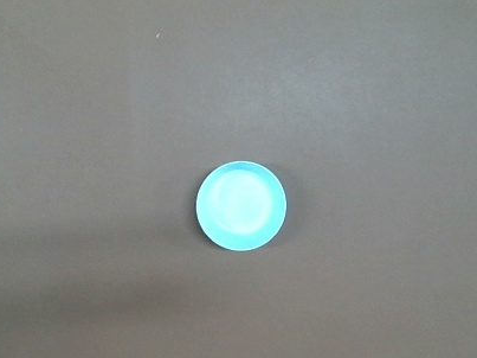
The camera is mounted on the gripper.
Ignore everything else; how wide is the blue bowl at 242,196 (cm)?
12.0
